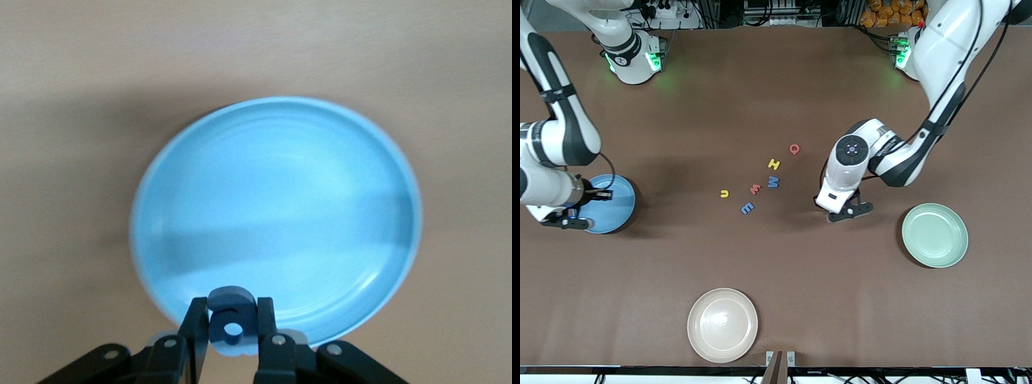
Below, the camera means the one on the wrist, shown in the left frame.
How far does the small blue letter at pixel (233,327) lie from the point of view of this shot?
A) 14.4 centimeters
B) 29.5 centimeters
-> A
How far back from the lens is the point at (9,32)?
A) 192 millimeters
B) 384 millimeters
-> A
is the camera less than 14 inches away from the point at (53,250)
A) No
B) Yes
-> B
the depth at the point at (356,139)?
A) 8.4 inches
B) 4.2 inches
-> A
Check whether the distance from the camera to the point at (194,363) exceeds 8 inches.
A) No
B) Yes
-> A
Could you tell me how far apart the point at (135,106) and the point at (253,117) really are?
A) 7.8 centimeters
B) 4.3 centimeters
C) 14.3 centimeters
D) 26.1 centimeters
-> A
